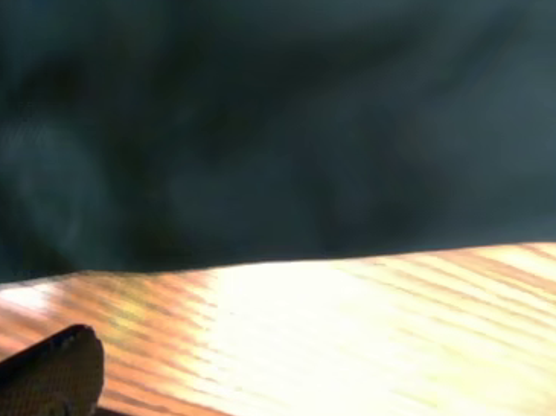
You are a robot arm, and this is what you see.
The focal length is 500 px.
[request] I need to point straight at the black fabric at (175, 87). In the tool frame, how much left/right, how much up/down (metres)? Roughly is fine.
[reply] left by 0.04m, up by 0.04m
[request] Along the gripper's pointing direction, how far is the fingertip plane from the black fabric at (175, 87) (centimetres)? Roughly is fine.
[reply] 4cm
